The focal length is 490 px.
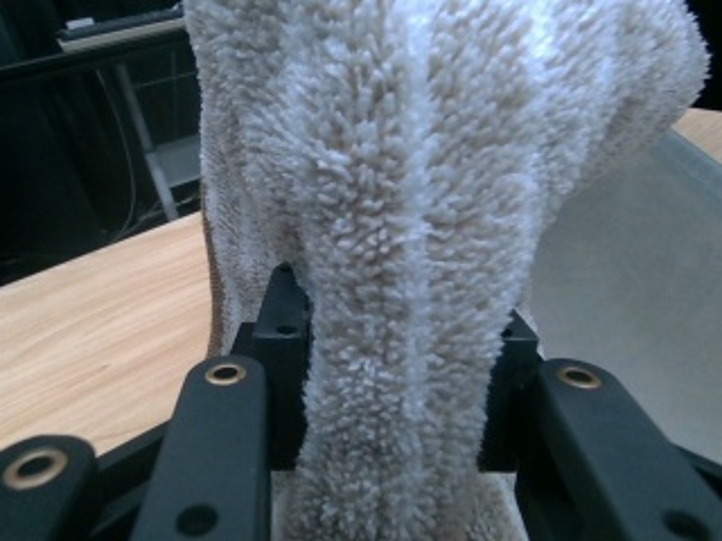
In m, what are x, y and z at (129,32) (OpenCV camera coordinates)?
(-0.550, -0.567, 1.123)

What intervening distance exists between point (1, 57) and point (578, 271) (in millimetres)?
1401

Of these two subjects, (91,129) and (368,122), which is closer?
(368,122)

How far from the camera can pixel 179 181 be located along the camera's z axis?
1.600 m

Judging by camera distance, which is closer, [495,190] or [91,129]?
[495,190]

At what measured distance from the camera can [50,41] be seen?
125.6cm

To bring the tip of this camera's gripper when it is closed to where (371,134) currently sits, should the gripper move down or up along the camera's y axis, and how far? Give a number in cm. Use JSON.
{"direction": "up", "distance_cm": 2.6}

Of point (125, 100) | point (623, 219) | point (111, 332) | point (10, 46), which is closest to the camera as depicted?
point (111, 332)

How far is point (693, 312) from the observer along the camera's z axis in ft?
0.955

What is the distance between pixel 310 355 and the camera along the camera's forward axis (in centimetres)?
7.8

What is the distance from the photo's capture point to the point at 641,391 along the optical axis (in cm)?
24.9

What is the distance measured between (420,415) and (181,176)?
1681 millimetres

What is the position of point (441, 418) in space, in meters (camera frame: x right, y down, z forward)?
(0.012, 0.023, 0.077)

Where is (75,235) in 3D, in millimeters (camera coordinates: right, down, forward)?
(-886, -109, 1455)

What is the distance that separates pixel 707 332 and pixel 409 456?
26.9 cm

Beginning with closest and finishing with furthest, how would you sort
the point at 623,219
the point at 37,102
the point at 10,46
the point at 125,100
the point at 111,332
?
the point at 111,332, the point at 623,219, the point at 10,46, the point at 37,102, the point at 125,100

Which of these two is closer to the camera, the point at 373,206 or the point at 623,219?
the point at 373,206

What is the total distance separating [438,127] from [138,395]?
10.70 inches

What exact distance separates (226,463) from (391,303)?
3.2 centimetres

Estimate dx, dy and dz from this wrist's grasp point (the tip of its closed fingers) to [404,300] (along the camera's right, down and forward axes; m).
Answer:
(0.005, -0.003, -0.042)

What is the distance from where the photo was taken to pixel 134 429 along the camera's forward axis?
0.259m

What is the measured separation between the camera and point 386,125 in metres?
0.067

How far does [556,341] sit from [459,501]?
0.223 m

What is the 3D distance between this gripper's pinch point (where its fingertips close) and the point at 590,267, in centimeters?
26.9

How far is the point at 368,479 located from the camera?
0.077 m

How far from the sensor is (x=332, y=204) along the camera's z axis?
71 mm

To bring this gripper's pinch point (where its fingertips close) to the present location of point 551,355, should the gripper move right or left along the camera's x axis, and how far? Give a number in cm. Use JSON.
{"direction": "right", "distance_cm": 10.2}
